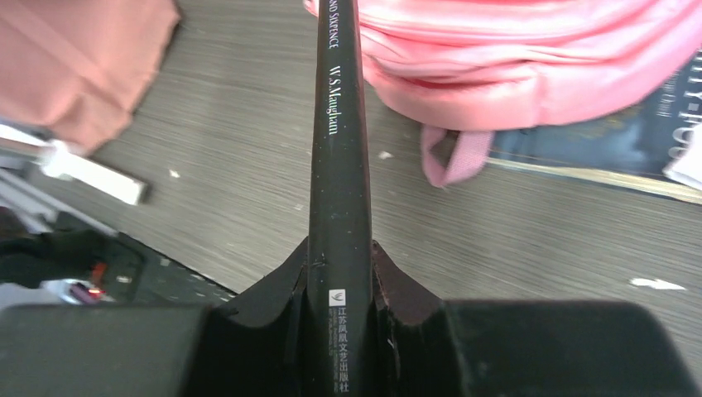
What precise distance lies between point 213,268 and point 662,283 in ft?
1.374

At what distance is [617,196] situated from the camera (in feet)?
0.893

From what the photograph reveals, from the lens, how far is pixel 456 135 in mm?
301

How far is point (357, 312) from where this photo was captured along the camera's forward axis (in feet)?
0.271

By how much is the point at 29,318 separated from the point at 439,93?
26.1 cm

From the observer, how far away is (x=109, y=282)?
1.549 ft

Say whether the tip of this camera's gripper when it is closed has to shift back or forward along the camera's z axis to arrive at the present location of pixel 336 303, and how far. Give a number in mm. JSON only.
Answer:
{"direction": "back", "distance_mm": 66}

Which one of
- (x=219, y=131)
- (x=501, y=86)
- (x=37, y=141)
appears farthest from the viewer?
(x=37, y=141)

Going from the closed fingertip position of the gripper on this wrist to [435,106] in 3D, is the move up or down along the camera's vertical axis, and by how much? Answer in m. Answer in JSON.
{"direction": "up", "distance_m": 0.090}

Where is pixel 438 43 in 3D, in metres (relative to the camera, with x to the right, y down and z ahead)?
(0.071, -0.124, 0.275)

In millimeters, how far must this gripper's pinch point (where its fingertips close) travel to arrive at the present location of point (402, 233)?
195

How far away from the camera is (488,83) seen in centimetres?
24.5

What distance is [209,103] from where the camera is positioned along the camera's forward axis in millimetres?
443

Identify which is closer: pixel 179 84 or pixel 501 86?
pixel 501 86

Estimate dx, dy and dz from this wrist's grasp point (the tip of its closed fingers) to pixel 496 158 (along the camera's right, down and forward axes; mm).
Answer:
(122, -54, 134)

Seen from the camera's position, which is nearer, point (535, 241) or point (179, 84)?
point (535, 241)

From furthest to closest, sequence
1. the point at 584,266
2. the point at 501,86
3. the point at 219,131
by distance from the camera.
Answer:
the point at 219,131
the point at 584,266
the point at 501,86

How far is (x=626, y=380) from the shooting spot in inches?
1.19

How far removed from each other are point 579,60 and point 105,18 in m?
0.587

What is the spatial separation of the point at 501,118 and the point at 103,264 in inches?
20.12

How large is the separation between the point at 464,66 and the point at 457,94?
0.063ft

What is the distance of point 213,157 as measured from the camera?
0.433 m

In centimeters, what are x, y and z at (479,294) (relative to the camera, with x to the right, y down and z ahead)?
(11.4, 7.8, 30.5)

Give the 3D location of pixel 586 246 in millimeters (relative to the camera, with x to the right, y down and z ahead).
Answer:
(188, 34, 277)

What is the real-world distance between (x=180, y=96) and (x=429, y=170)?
347mm

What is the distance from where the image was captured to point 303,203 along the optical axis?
379 mm

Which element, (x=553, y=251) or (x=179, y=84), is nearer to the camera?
(x=553, y=251)
